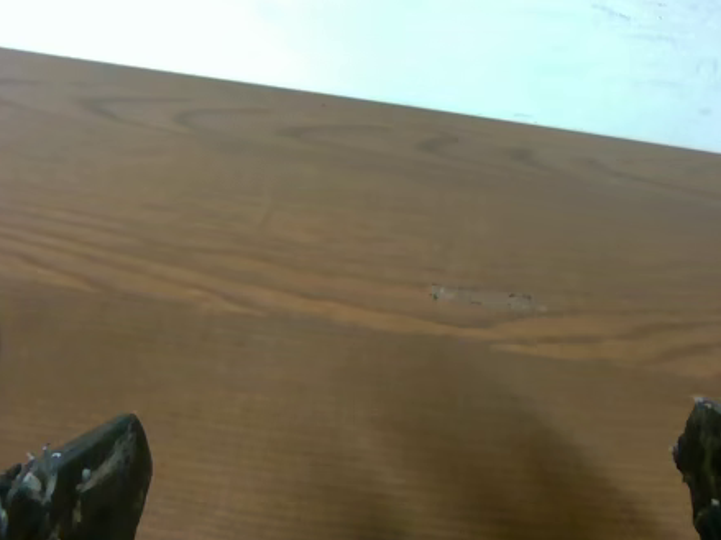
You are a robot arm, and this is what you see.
<question>From the viewpoint of this shot, is the surface at (562,370) under 10 centimeters away?</question>
<answer>Nope.</answer>
<question>At what distance from the camera does the surface at (123,453) appear, in centimeters? Number only.</question>
<answer>9.0</answer>
<question>Depth of the surface at (13,191) from the viewer, in centimeters? Number only.</question>
<answer>41.0</answer>
<question>Work out how much farther the surface at (394,301) lies from the camera than the surface at (176,406) does. (in centimeters) Number only.</question>
<answer>7.1</answer>
<question>For this image, determine the depth of the surface at (509,292). (in centimeters) Number only.</question>
<answer>36.5</answer>
<question>Guess how far the surface at (403,212) is from the lens. (in centimeters) Number only.</question>
<answer>43.1</answer>
